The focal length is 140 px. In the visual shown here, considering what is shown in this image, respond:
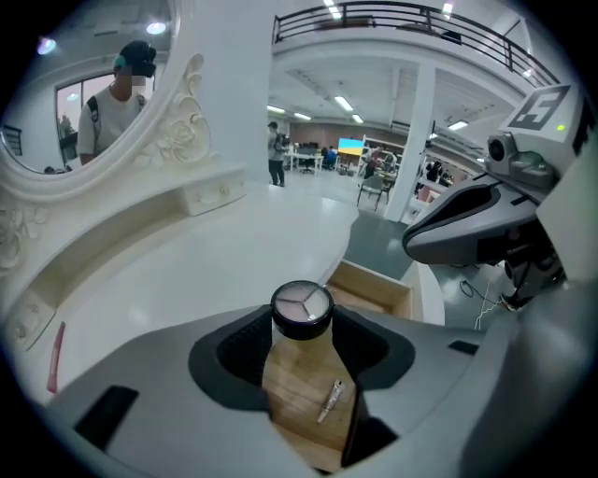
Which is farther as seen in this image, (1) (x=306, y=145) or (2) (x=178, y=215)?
(1) (x=306, y=145)

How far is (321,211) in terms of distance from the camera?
33.3 centimetres

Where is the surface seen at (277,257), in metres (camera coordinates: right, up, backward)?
(-0.033, -0.029, -0.200)

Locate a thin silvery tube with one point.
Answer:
[330, 400]

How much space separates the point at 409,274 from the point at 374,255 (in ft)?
4.16

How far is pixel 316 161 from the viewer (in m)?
4.74

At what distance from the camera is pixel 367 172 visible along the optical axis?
344.0 centimetres

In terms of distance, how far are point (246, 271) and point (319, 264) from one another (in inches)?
3.90

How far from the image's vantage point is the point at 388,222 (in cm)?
201.8

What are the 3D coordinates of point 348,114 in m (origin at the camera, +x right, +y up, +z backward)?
(1.639, 4.201, -3.750)

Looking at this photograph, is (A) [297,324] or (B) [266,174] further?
(B) [266,174]

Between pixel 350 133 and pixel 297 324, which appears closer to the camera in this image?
pixel 297 324

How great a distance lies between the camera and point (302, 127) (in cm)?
430.8

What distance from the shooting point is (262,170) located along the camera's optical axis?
2.011 ft

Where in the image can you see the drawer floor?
(296, 397)

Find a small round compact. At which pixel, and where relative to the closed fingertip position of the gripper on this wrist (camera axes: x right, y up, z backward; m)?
(302,309), offset (-0.006, 0.001, 0.016)

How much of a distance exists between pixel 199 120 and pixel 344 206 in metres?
0.46

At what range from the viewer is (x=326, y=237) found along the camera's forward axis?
0.810ft

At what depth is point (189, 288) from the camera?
0.469 feet

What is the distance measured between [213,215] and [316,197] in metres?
0.28
